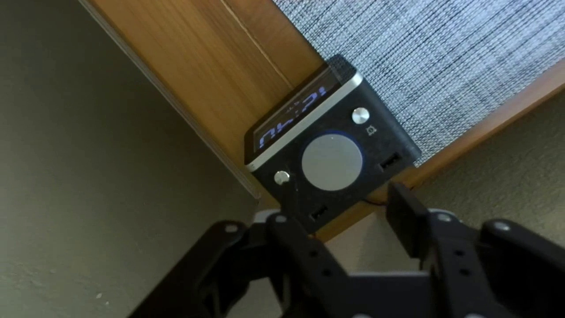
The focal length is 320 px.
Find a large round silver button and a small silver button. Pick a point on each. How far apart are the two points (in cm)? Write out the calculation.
Large round silver button: pixel (332, 158), depth ≈ 20.8 cm
Small silver button: pixel (359, 115), depth ≈ 20.1 cm
Gap in the image plane ≈ 3.1 cm
Depth gap = 20.8 − 20.1 = 0.7 cm
Total distance = √(gap in the image plane² + depth gap²) = √(3.1² + 0.7²) = 3.2 cm
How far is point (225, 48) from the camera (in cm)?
25.8
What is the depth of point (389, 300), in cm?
8.6
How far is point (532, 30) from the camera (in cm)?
23.6
